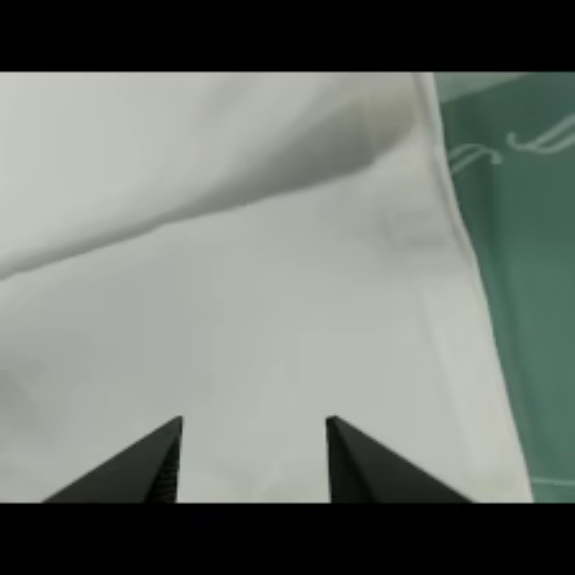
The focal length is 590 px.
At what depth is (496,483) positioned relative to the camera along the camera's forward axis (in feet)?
0.748

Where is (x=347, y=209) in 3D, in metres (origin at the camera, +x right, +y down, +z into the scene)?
(0.038, -0.043, 0.230)

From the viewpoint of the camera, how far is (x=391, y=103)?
205 millimetres

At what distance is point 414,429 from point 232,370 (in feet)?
0.322

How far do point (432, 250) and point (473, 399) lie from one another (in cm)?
5.9

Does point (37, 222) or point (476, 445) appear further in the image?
point (37, 222)

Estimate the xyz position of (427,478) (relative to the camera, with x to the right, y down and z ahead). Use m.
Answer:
(0.044, 0.039, 0.145)

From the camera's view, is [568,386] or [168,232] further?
[168,232]

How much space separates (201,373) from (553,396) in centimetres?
17.2

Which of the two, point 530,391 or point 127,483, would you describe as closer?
point 127,483

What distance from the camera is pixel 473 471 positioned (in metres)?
0.232

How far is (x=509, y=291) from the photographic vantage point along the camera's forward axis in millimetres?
201

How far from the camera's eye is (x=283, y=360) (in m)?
0.277

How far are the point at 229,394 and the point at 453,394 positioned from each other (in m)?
0.120

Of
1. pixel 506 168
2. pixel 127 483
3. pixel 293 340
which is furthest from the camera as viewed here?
pixel 293 340

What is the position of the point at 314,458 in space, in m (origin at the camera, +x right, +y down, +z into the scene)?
(0.031, 0.067, 0.284)

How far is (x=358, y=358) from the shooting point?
249mm

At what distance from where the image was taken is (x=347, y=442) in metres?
0.170

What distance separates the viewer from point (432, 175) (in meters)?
0.204

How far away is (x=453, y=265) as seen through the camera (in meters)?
0.210

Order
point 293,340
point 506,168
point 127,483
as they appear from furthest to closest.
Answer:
point 293,340 → point 506,168 → point 127,483

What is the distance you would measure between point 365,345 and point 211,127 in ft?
0.382

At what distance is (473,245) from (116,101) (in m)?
0.187
